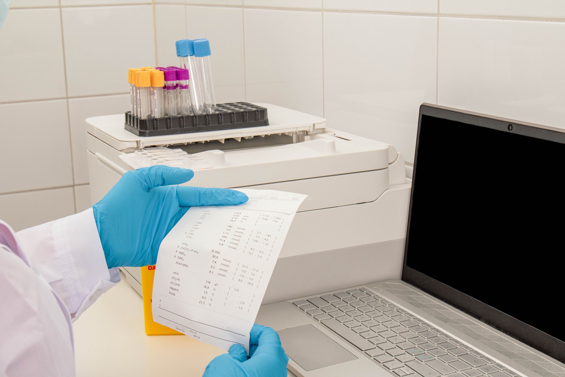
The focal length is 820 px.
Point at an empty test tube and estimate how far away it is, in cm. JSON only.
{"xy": [192, 73], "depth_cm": 112.4}
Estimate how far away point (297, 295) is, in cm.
102.3
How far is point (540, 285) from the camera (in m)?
0.874
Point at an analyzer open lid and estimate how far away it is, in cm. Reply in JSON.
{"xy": [275, 126], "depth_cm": 109.9}
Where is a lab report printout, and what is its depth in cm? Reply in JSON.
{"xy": [221, 266], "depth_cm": 82.5}
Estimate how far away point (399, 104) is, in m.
1.126
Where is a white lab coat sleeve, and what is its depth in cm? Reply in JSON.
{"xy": [70, 259], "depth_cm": 87.3}
